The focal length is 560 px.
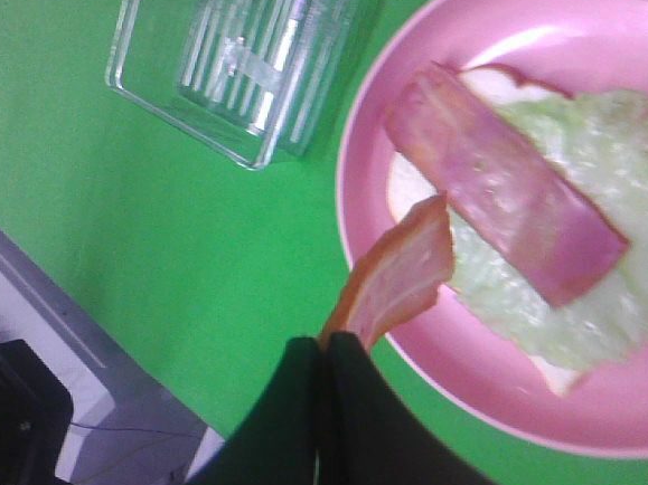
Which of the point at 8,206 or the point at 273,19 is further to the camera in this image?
the point at 8,206

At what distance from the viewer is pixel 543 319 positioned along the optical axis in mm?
247

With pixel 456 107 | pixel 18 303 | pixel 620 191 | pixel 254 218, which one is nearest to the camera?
pixel 620 191

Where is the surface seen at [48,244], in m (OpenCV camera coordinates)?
(-0.238, 0.001, 0.482)

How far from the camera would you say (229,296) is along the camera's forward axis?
381mm

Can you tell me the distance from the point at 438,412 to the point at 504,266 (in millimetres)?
101

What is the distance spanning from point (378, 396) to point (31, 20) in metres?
0.50

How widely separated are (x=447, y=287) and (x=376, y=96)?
10.4cm

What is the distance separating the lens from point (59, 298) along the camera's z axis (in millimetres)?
1007

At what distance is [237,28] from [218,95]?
4.4 cm

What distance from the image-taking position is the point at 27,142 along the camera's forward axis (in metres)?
0.48

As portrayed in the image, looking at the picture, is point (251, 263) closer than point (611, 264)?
No

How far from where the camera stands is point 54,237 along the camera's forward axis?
1.568 feet

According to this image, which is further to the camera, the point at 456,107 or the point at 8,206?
the point at 8,206

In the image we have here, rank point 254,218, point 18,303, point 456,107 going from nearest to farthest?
1. point 456,107
2. point 254,218
3. point 18,303

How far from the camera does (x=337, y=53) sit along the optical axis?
1.053 feet

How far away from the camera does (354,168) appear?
294 millimetres

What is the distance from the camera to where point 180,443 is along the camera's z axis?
3.907 ft

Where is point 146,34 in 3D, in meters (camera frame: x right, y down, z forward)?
(-0.124, -0.146, 0.389)

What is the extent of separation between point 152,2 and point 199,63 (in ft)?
0.19

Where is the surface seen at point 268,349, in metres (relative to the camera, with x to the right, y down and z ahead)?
(-0.037, 0.070, 0.368)

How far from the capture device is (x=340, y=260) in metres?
0.33
